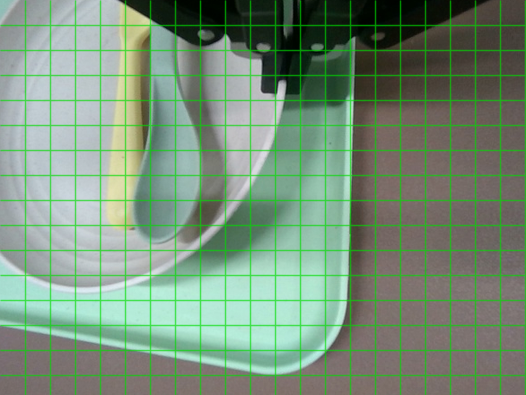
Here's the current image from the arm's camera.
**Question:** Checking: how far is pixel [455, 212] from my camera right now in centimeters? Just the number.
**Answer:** 15.0

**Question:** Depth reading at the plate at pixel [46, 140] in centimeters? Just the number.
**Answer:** 21.1

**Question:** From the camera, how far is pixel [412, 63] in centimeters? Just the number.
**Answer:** 16.4

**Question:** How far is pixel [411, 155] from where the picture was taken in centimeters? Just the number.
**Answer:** 15.8

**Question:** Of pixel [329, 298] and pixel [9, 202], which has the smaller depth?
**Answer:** pixel [329, 298]

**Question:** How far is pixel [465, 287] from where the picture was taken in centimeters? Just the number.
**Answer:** 14.4

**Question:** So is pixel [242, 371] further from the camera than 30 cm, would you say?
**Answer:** no

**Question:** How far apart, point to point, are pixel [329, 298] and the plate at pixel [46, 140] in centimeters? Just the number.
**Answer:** 19.0

